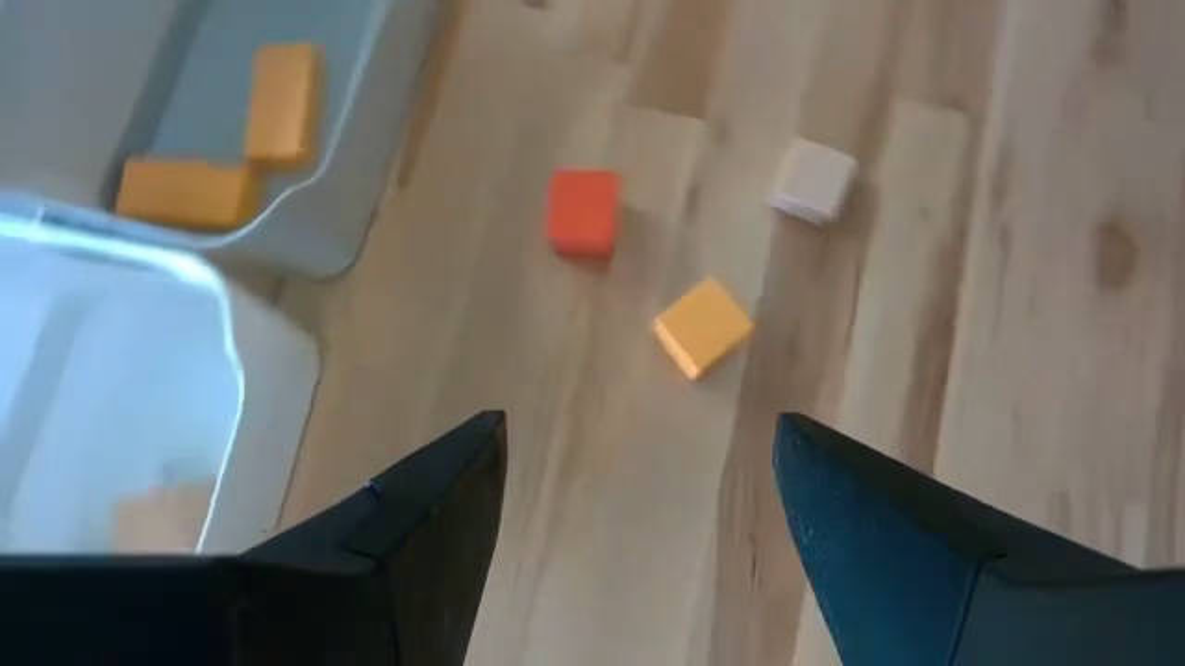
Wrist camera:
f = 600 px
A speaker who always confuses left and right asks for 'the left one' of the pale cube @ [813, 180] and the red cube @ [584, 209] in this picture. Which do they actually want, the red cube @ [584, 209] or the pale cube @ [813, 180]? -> the pale cube
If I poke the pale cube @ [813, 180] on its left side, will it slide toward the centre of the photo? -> no
